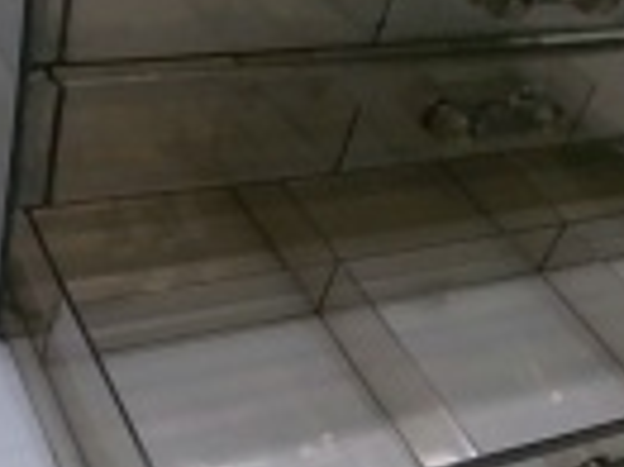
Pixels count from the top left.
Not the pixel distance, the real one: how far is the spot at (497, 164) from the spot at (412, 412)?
approximately 11.6cm
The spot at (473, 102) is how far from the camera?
approximately 25.8cm
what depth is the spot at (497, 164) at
approximately 34.0cm
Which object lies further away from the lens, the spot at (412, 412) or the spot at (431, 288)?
the spot at (431, 288)
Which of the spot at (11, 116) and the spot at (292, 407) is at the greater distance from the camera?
the spot at (292, 407)
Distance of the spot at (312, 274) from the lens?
approximately 26.7cm
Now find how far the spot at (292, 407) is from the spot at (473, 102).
approximately 8.4cm
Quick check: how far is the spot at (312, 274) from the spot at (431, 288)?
approximately 3.7cm
